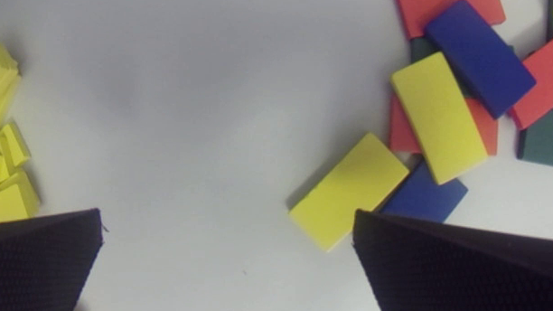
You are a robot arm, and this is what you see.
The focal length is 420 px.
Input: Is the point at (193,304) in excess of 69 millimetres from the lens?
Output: yep
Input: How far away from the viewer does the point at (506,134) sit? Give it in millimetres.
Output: 142
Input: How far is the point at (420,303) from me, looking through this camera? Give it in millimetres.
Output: 78
